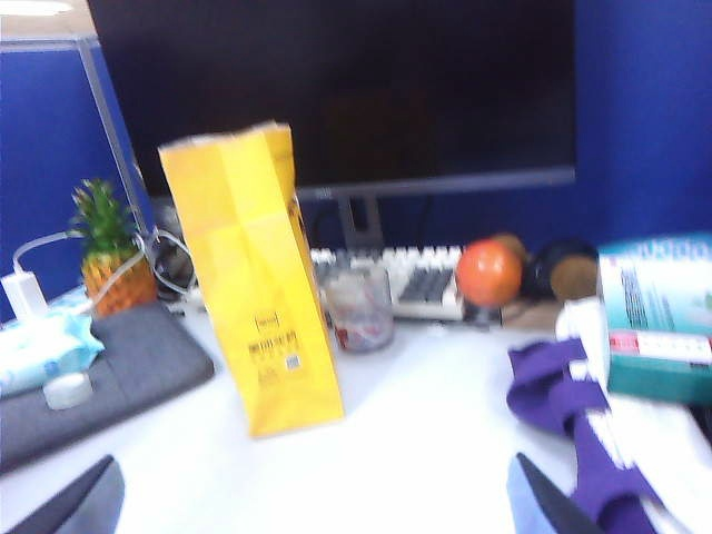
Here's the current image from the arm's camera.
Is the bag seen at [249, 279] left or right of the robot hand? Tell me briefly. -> left
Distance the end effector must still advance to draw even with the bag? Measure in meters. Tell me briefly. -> Approximately 0.304 m.
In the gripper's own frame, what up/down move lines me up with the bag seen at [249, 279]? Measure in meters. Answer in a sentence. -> It's 0.159 m down.
